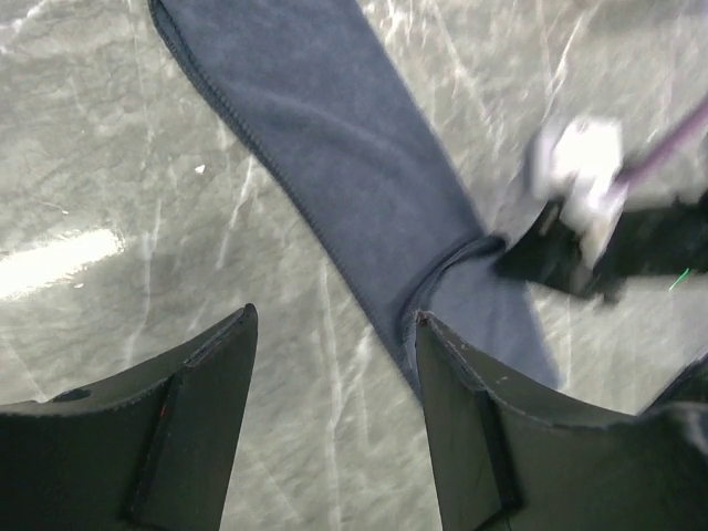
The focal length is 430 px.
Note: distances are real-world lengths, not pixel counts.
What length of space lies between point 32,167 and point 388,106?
25.3 cm

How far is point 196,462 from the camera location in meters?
0.10

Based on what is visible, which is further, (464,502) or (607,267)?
(607,267)

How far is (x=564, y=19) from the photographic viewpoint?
0.47 m

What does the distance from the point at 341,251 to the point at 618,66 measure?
44.8 centimetres

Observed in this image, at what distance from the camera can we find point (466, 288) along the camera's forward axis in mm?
394

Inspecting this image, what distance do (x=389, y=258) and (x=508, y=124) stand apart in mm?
197

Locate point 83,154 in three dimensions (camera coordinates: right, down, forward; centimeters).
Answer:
(-16.0, -6.8, 25.6)

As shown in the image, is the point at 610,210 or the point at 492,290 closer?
the point at 610,210

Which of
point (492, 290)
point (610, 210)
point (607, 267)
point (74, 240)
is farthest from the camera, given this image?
point (492, 290)

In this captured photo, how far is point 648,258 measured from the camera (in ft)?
0.89

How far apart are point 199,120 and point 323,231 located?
0.12 metres

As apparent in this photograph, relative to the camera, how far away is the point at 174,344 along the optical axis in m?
0.28

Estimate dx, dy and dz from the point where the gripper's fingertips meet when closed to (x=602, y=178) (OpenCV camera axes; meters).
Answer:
(0.140, -0.066, 0.080)

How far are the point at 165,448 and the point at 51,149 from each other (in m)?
0.24

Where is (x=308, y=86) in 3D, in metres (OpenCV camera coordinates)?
(-0.033, -0.135, 0.322)

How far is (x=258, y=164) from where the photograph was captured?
307 millimetres

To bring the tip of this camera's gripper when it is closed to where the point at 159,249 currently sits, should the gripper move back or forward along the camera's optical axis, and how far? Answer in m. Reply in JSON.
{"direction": "forward", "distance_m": 0.126}

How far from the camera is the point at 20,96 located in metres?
0.24

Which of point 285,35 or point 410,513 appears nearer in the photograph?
point 285,35

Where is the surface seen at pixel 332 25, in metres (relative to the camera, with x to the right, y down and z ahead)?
(-0.015, -0.187, 0.331)

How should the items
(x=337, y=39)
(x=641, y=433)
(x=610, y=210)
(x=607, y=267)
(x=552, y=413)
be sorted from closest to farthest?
1. (x=641, y=433)
2. (x=552, y=413)
3. (x=610, y=210)
4. (x=607, y=267)
5. (x=337, y=39)

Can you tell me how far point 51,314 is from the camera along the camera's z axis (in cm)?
24.7

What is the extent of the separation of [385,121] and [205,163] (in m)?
0.15

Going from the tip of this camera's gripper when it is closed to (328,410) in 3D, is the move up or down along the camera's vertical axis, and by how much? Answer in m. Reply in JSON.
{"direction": "down", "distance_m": 0.092}

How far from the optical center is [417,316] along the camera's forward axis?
0.36 metres

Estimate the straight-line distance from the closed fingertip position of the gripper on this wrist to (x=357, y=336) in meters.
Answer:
0.20
